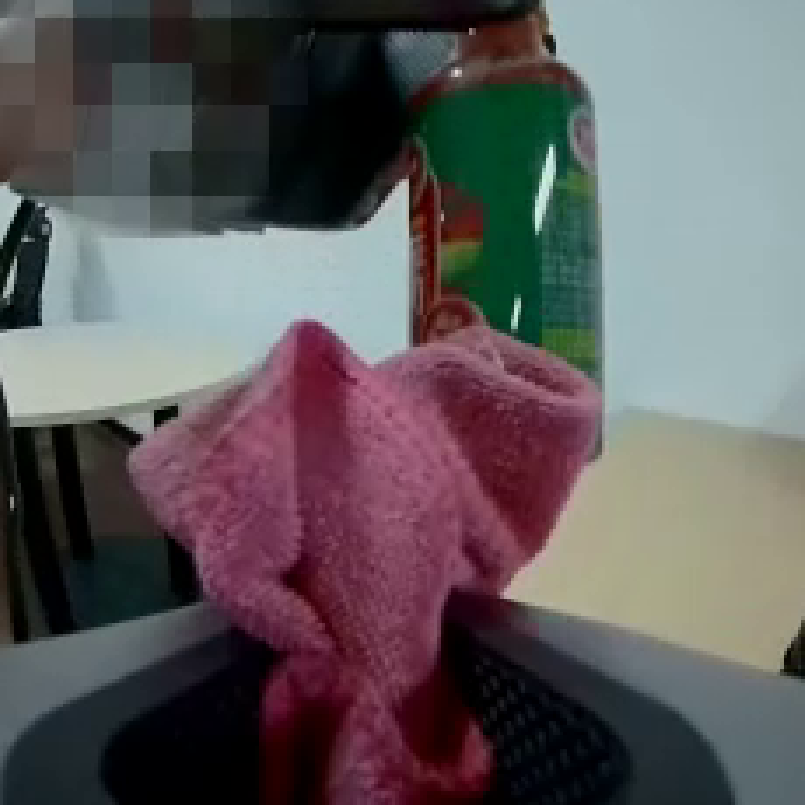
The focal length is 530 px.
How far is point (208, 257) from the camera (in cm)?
173.3
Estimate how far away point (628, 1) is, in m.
0.88
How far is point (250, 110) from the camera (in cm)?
16.9
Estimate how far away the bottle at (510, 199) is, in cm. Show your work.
Actual span ≈ 4.6 cm
Opposite edges: (411, 202), (597, 198)
Span in pixels = √((597 − 411)² + (202 − 198)²) = 186 px
Distance = focal length × actual span / span in pixels = 530 × 4.6 / 186 = 13.1 cm
